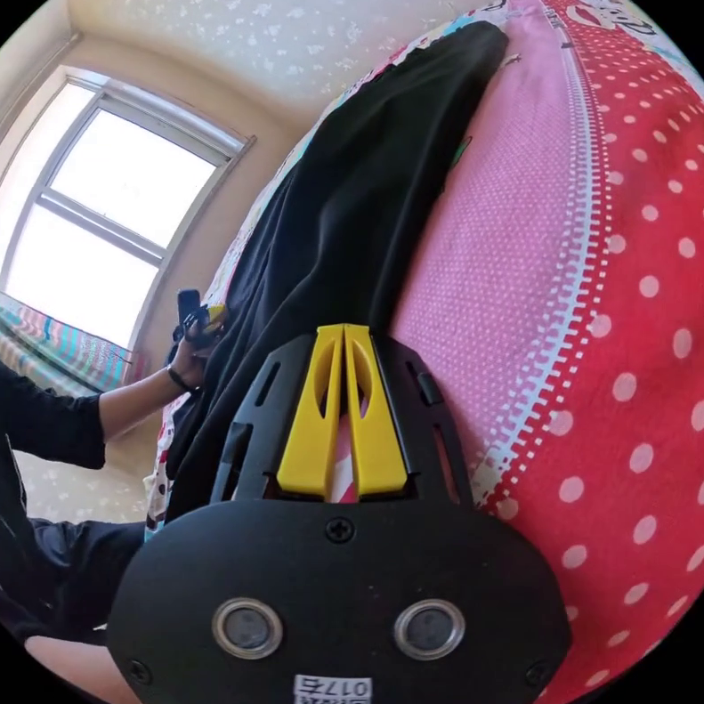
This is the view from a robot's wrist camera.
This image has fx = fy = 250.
What's the z-distance of the point at (153, 325) from the camera?
1.38m.
Find the depth of the point at (131, 250).
1.27m.
Would you say the point at (127, 320) sits under 1m away from the camera? Answer yes or no.
No.
Depth estimate for the point at (141, 217), please.
1.26m.
Find the distance between the point at (160, 206) and the camera.
1.31m.
Range to the point at (165, 185)?
1.28m.
How far does the camera sit from the point at (179, 197)?
1.36m.
What's the 3D distance the point at (141, 217) to the point at (179, 197)?
0.33m.
